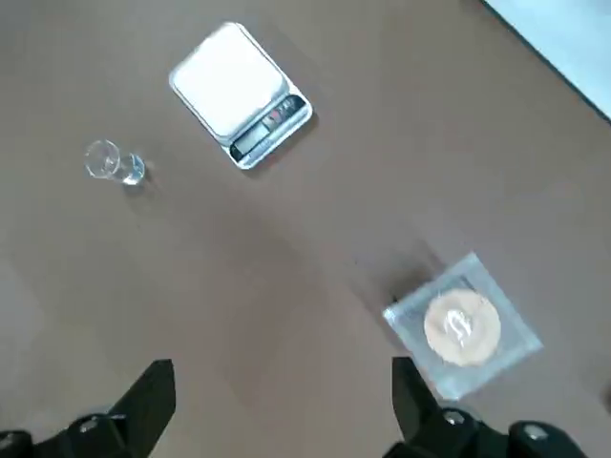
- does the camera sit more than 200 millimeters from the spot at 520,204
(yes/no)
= Yes.
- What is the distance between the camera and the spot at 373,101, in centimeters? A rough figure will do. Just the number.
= 58
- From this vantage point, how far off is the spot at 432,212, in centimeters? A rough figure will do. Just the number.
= 55
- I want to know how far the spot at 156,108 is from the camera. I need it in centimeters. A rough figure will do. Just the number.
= 62
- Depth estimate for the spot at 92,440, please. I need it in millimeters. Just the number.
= 90
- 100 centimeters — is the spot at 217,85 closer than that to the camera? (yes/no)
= Yes.
